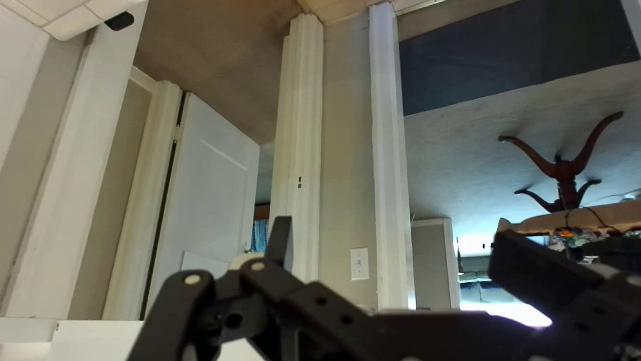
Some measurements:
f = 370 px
distance camera the surface at (254, 18)
Give it in cm. Answer: 181cm
between the surface at (186, 175) and the surface at (500, 118) which is further from camera Answer: The surface at (500, 118)
Distance of the surface at (183, 29) from the lens (cm)? Answer: 190cm
Give me the depth of the surface at (239, 183). Give it in cm. Answer: 270cm
what depth is the surface at (304, 198) at
Give it in cm. Answer: 142cm
The surface at (239, 183) from the surface at (186, 175), distance (cm)? Answer: 51cm
